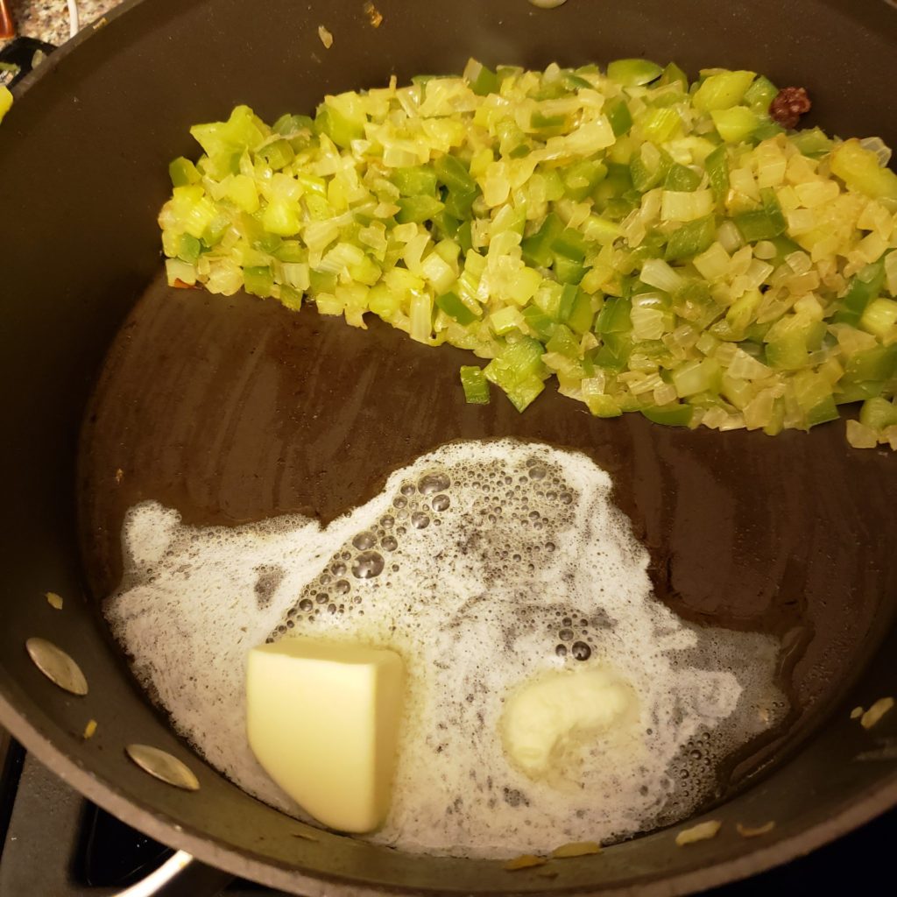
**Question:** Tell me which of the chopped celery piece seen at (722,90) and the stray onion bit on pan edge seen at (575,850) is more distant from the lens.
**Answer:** chopped celery piece

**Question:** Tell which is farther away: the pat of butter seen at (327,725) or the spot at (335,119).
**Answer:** spot at (335,119)

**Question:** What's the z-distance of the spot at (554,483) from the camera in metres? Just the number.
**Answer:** 0.250

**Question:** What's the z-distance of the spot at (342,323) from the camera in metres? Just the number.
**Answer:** 0.271

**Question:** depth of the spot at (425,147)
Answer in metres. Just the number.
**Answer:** 0.258

